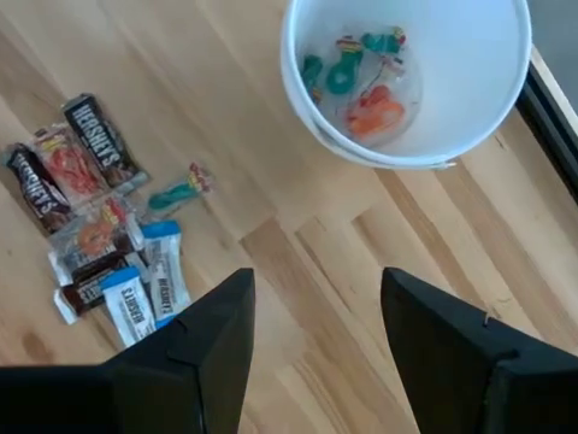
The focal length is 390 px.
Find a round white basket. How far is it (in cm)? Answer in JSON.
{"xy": [410, 74], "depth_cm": 33.2}
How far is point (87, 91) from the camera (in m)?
0.326
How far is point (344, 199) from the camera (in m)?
0.349
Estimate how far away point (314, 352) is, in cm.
35.6
